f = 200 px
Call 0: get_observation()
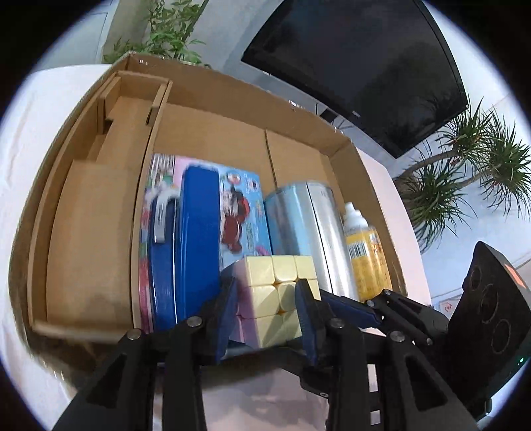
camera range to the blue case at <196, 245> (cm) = 12.2
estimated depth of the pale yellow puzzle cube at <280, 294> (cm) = 12.1
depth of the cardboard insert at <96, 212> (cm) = 12.1
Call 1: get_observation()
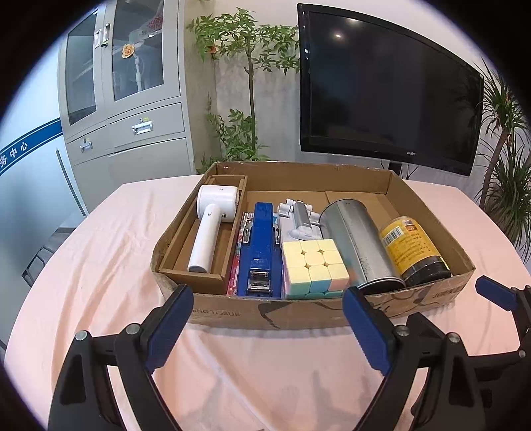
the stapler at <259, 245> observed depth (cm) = 28.3
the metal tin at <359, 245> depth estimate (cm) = 24.1
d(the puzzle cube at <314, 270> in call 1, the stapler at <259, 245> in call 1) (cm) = 9.6
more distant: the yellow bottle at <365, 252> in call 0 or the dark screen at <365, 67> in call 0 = dark screen
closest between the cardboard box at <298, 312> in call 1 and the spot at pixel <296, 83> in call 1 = cardboard box at <298, 312> in call 1
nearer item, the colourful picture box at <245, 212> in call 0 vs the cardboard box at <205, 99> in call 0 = colourful picture box
